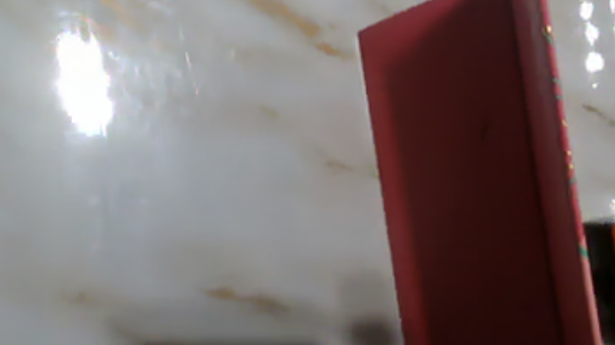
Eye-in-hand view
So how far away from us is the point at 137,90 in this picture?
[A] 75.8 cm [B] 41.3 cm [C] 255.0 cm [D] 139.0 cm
B
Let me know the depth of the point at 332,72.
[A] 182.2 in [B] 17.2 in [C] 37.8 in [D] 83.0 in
B
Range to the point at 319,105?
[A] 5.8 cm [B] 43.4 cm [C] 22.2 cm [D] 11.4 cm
B
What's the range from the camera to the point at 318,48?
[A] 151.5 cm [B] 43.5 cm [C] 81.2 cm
B
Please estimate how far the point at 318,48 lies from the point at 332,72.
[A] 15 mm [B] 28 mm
A
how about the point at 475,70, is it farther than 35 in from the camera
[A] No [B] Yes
A
